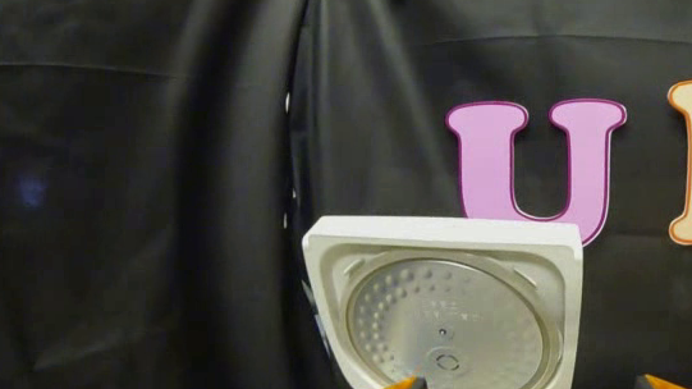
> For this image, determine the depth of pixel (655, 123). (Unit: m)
0.460 meters
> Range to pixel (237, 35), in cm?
64.3 centimeters
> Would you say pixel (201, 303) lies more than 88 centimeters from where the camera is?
no
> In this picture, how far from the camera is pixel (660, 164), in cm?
46.2 centimeters
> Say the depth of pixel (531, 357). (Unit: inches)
11.3 inches
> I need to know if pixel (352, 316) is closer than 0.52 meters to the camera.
yes
